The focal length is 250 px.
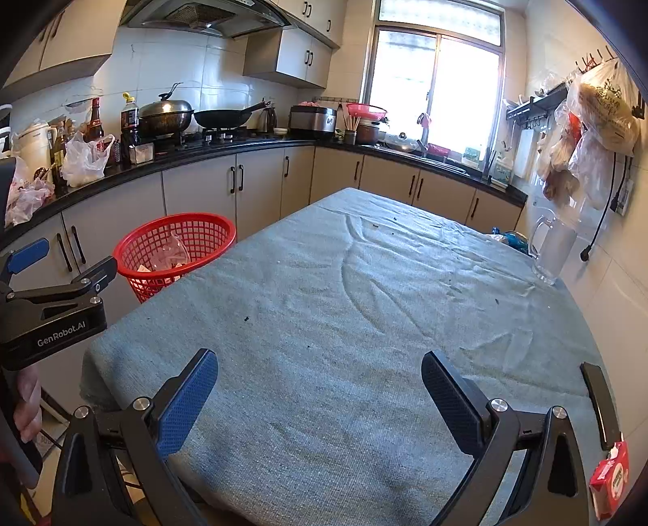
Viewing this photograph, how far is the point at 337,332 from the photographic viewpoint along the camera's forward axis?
0.765 ft

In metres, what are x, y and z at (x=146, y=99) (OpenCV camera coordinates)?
(-0.889, -0.929, 0.781)

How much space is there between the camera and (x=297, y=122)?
1474 mm

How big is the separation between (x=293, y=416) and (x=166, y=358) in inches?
4.61

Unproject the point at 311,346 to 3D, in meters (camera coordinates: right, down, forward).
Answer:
(-0.007, 0.060, 0.215)

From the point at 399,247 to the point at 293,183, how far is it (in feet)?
4.101

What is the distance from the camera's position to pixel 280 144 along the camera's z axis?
1201mm

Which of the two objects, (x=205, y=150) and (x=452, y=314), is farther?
(x=205, y=150)

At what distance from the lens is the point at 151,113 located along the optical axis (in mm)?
668

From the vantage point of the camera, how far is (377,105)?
1.689m

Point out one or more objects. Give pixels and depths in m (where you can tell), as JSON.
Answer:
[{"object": "grey-green tablecloth", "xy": [365, 304], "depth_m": 0.274}, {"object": "red carton", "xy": [610, 478]}, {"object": "glass mug", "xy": [553, 251]}]

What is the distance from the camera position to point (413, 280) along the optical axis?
1.079 feet

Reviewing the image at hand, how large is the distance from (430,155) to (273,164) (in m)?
1.195

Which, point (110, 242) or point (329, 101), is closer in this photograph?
point (110, 242)

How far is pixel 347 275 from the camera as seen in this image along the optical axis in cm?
31.4

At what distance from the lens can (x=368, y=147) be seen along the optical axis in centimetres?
145.6

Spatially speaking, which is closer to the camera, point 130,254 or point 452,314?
point 452,314

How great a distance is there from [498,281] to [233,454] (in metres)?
0.465
